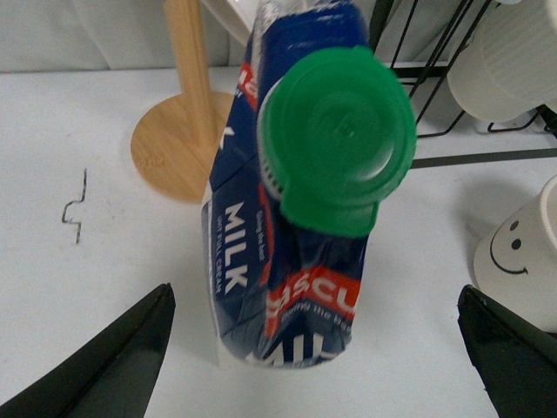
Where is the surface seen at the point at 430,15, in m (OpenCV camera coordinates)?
(0.140, -0.184, 0.318)

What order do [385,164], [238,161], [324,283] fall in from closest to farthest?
1. [385,164]
2. [324,283]
3. [238,161]

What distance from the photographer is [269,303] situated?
8.4 centimetres

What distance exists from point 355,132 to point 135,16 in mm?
313

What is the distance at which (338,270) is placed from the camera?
83mm

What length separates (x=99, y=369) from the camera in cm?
6.6

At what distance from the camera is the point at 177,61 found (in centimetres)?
22.5

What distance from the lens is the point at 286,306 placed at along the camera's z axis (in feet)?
0.304

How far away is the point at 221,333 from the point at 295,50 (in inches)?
4.00

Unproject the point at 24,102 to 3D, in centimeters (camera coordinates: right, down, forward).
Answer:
(-24.5, -10.8, 33.3)

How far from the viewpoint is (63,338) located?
229 mm

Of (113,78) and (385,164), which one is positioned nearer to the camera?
(385,164)

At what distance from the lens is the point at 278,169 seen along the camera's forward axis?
0.061m

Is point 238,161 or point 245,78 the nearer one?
point 245,78

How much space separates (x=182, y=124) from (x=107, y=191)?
86mm

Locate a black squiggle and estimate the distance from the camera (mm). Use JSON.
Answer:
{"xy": [83, 189], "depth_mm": 289}

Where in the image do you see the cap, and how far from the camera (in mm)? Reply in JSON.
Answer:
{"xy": [336, 139], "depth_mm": 61}

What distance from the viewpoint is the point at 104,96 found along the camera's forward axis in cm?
34.5

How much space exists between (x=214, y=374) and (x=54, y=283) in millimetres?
133
